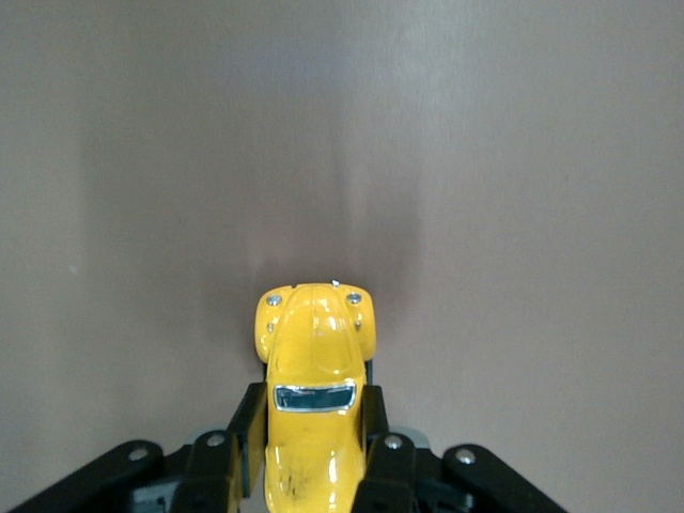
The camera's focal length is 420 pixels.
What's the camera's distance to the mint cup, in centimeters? I don't see the mint cup anywhere in the frame.
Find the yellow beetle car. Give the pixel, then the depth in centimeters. (310,407), 14.3 centimetres
